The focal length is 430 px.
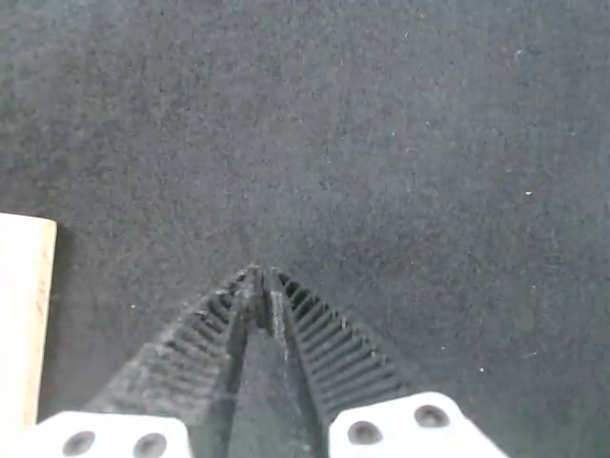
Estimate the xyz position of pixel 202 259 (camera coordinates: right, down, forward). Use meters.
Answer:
(-0.031, 0.013, 0.141)

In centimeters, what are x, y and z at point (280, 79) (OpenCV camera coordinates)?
(-0.6, -4.6, 14.2)

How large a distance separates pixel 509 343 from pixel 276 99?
0.372 ft

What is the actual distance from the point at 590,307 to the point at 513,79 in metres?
0.083

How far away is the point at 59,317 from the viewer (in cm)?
13.9

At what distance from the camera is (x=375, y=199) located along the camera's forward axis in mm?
145

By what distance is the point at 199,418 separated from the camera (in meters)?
0.075

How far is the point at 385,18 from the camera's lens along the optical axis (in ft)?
0.471

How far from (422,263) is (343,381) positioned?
0.232 feet

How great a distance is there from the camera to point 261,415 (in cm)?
13.8

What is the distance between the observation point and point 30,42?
137mm

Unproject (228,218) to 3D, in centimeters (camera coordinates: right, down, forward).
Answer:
(-2.3, -0.1, 14.2)

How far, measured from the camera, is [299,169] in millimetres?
143

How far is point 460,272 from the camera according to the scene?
147 millimetres

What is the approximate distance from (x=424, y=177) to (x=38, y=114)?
0.126m

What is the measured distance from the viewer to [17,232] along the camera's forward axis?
0.134 m

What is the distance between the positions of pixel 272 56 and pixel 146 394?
0.350ft

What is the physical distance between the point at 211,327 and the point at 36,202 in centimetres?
8.0
